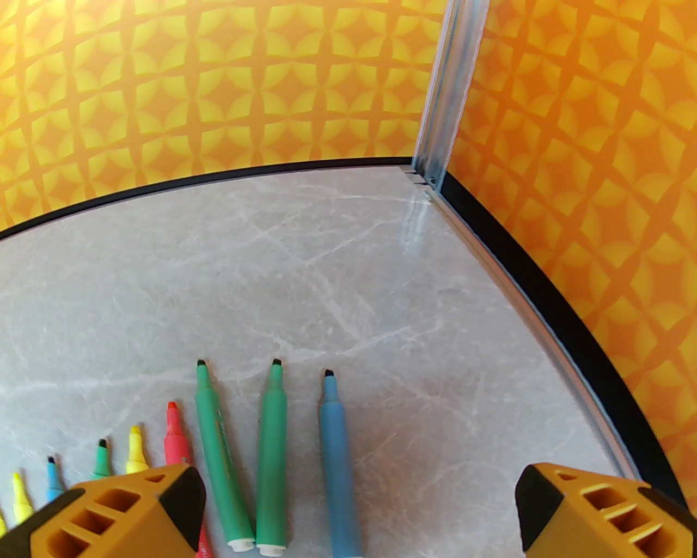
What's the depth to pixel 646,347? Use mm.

Depth: 237 millimetres.

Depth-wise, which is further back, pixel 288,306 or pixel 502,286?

It would be pixel 502,286.

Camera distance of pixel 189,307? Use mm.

Around 256 millimetres.

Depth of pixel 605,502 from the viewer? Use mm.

62 millimetres or so.

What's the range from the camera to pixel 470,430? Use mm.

217 millimetres, roughly.

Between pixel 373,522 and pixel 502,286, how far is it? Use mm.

I get 238 millimetres.

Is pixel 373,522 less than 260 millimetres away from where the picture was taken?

yep

